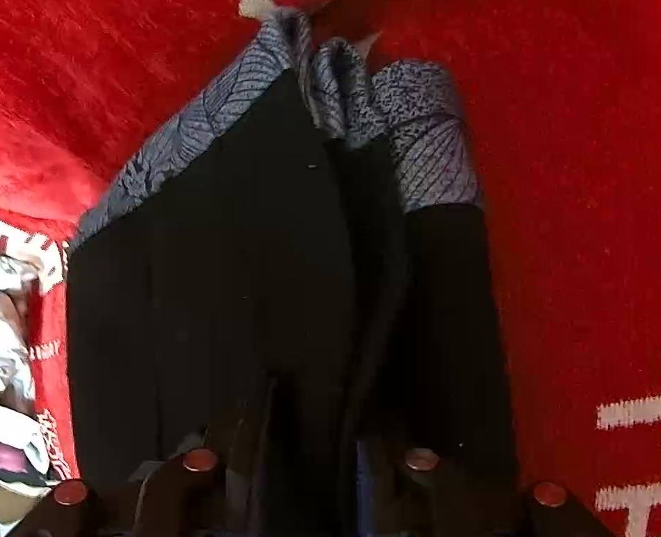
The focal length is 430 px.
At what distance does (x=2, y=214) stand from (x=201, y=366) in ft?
2.02

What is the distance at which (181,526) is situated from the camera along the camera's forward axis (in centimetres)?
6.1

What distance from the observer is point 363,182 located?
130 millimetres

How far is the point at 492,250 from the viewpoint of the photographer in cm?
14.2

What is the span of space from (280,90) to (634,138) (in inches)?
4.73

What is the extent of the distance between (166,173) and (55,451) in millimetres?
807

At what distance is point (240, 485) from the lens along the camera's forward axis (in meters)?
0.08

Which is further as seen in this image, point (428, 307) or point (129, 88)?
point (129, 88)

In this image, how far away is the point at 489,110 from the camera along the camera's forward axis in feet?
0.47

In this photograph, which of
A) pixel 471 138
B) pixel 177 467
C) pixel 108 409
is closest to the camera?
pixel 177 467

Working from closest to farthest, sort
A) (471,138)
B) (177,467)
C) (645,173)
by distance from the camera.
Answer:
(177,467), (645,173), (471,138)

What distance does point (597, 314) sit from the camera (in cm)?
11.6

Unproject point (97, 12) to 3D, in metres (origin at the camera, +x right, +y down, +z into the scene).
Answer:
(-0.105, -0.118, 0.149)

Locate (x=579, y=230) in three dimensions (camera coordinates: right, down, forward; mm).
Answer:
(80, -12, 122)

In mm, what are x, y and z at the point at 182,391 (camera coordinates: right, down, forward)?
(-65, 54, 178)

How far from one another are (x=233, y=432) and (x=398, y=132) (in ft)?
0.33

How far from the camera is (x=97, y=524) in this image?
0.207 feet

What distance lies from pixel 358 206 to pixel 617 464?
4.65 inches

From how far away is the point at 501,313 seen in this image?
0.14 metres

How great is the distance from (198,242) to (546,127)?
5.61 inches

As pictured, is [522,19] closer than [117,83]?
Yes

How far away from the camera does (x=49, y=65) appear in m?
0.18
